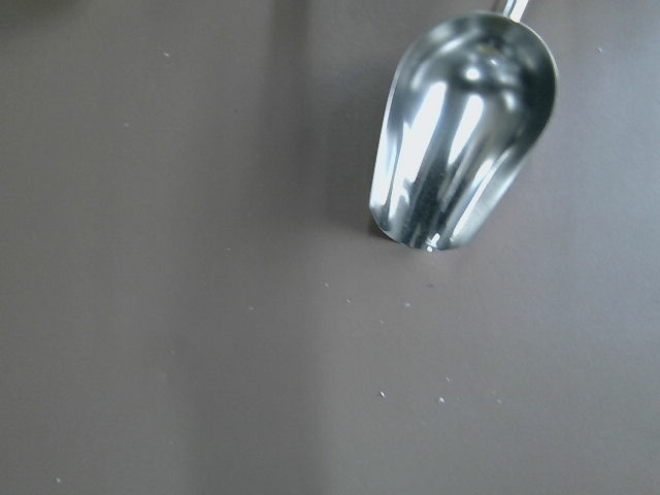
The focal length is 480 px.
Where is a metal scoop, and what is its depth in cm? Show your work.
Location: (470, 100)
Endpoints: (387, 103), (535, 140)
Apparent span = √((535 − 387)² + (140 − 103)²) = 153 px
True span ≈ 9.3 cm
Distance from the camera = focal length × true span / apparent span = 480 × 9.3 / 153 = 29.2 cm
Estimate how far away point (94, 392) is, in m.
0.33
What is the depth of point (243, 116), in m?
0.33
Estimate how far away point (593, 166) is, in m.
0.32
